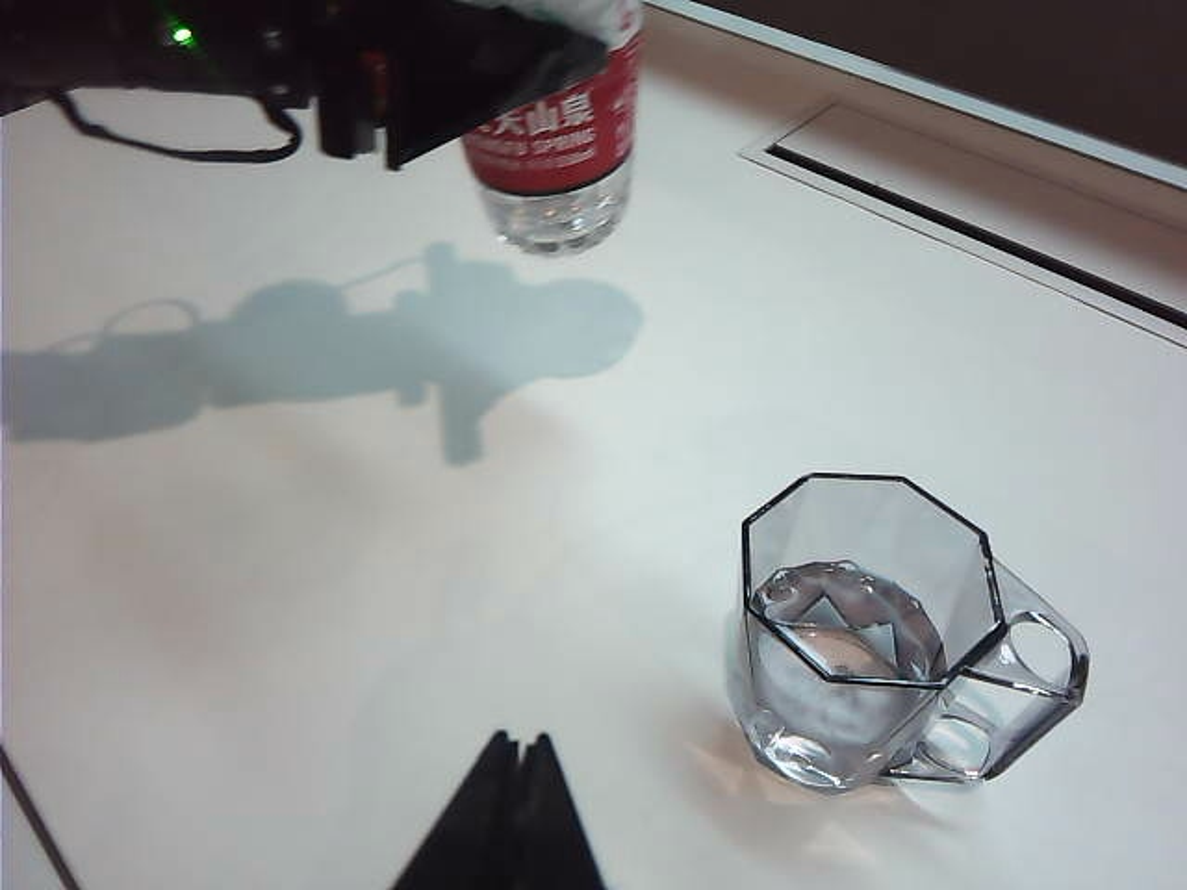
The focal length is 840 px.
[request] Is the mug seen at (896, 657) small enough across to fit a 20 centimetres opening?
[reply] Yes
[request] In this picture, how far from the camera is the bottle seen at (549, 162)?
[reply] 31.9 centimetres
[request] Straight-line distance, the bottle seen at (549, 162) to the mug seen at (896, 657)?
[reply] 23.3 centimetres
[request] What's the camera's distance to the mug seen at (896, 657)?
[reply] 33.0 centimetres
